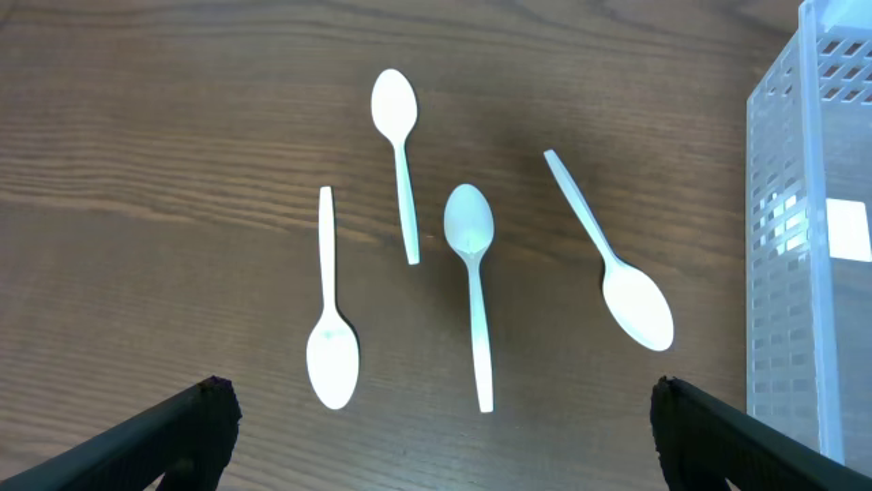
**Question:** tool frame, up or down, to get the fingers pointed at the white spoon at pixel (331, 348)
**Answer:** down

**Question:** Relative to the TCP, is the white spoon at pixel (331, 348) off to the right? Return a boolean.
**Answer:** false

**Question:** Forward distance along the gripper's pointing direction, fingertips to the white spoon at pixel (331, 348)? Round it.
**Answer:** around 18 centimeters

